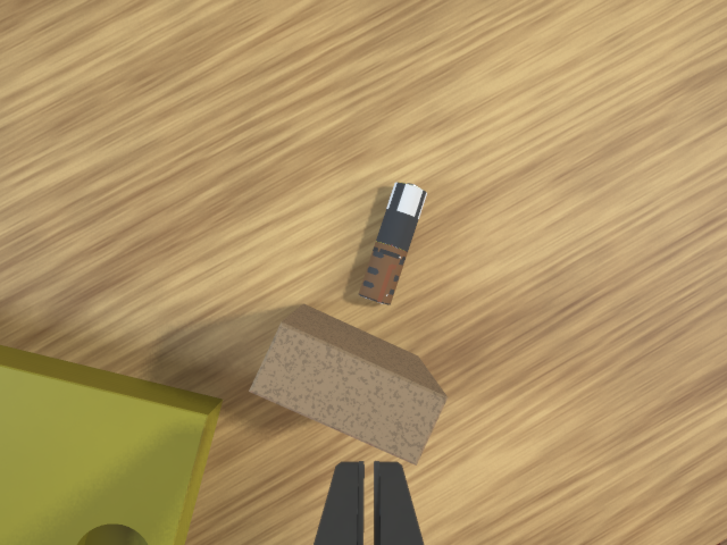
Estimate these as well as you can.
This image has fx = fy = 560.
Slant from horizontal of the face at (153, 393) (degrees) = 90
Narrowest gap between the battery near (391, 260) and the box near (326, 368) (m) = 0.013
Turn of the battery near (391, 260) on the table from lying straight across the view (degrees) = 72
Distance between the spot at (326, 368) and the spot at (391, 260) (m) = 0.074
